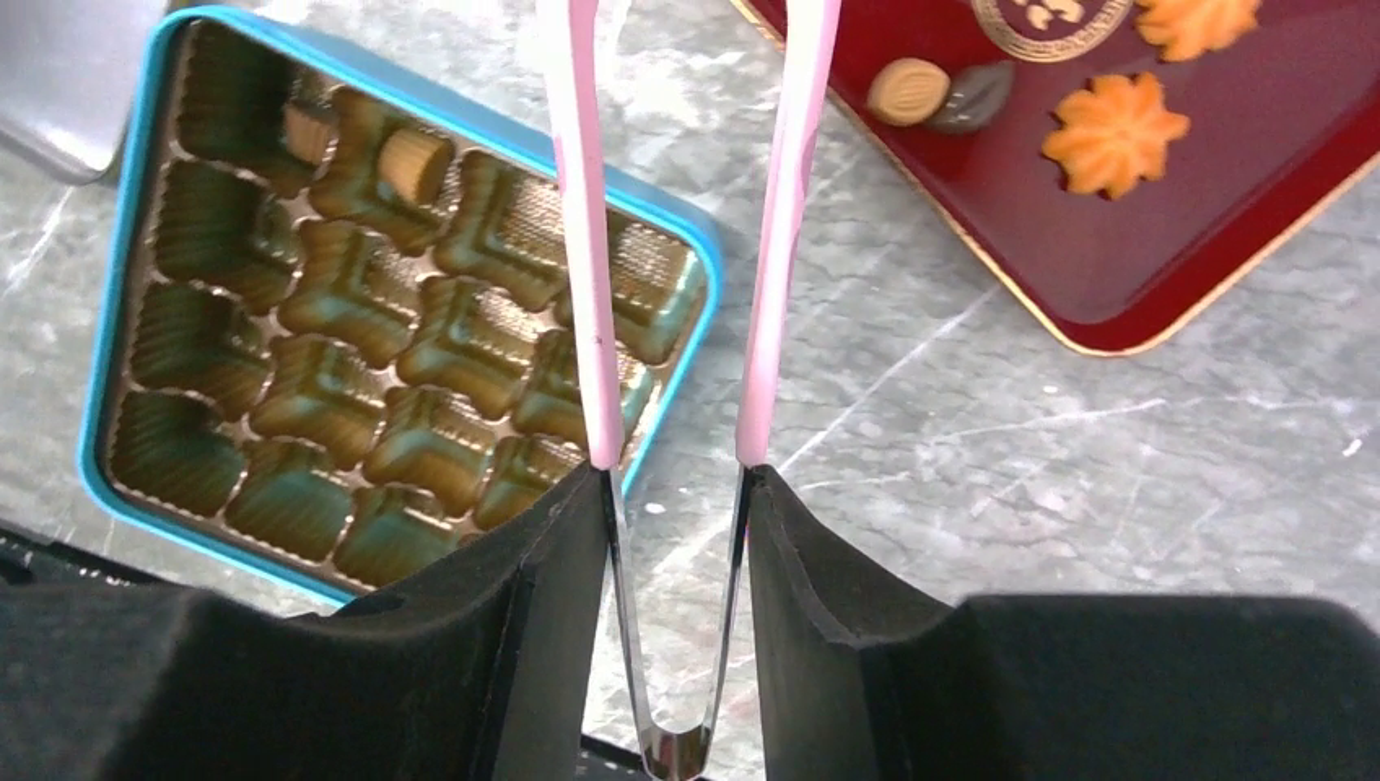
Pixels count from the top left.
Prompt: Give your best guess for how wide the ridged tan cookie near x=907, y=93 is. Give it in millimetres. Answer in a sentence.
Response: A grasp on the ridged tan cookie near x=907, y=93 requires a jaw opening of about 24 mm.

Prompt: Length of the straight line joining the teal tin near x=332, y=422 and the red tray near x=1113, y=267 in millimetres? Answer in a sentence.
Response: Taking depth into account, the teal tin near x=332, y=422 and the red tray near x=1113, y=267 are 311 mm apart.

Prompt: Which is at a greater distance from the camera, the ridged tan cookie near x=907, y=93 or the teal tin? Answer in a sentence.
Response: Of the two, the ridged tan cookie near x=907, y=93 and the teal tin, the farther is the teal tin.

